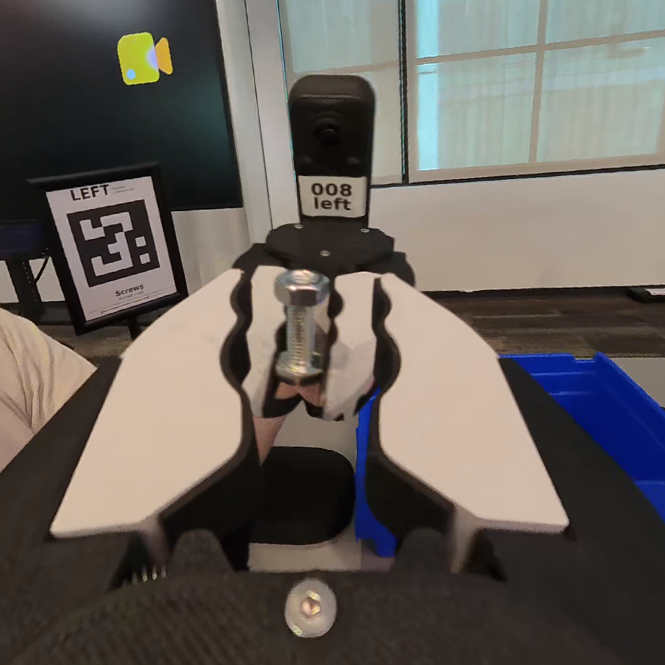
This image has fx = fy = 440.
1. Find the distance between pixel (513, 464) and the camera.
I'd say 7.4 centimeters.
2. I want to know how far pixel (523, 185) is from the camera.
I'd estimate 264.3 centimeters.
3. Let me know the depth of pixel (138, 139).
The camera is 138.5 centimeters from pixel (138, 139).
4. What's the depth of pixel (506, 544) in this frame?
Roughly 6.4 centimeters from the viewpoint.
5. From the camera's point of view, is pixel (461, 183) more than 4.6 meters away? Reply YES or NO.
NO.
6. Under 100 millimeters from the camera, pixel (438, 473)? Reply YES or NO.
YES.
